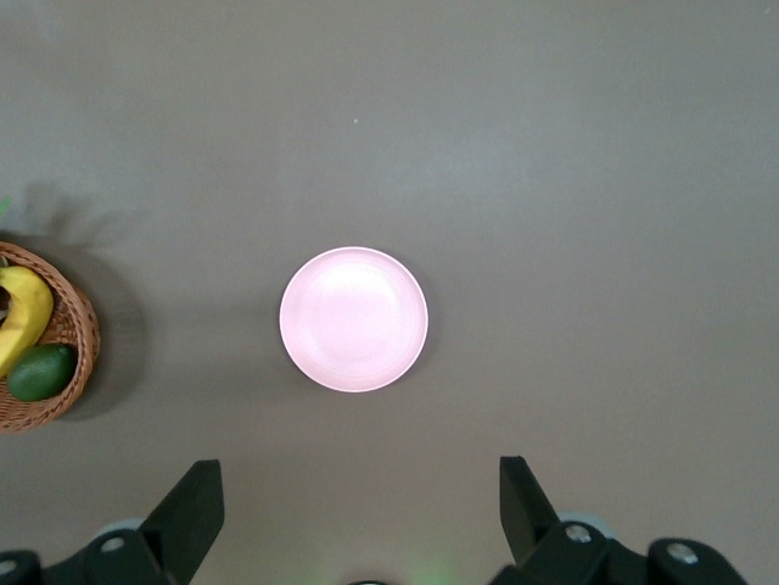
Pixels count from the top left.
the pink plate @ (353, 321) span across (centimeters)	19.9
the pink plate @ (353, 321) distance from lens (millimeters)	643
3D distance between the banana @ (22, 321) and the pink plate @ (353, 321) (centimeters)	41.8
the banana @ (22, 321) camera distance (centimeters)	58.9
